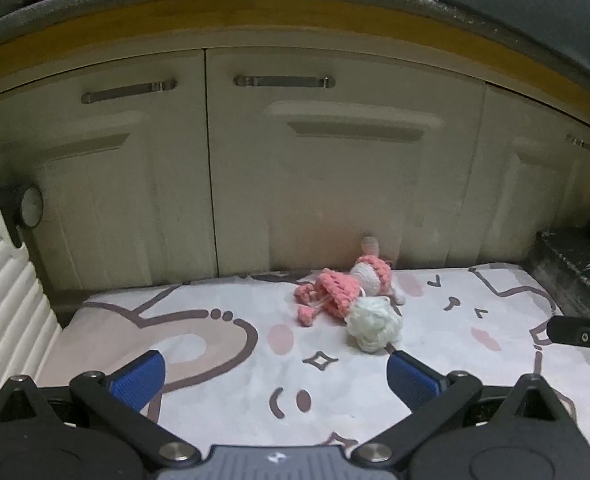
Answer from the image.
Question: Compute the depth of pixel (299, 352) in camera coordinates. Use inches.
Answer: ~13.1 inches

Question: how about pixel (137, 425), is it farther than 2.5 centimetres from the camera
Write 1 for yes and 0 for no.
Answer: 1

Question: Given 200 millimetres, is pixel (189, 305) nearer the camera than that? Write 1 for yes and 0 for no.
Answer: 0

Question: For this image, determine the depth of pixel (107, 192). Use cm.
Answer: ~34.7 centimetres

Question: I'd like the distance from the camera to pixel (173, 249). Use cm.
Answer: ~40.2 centimetres

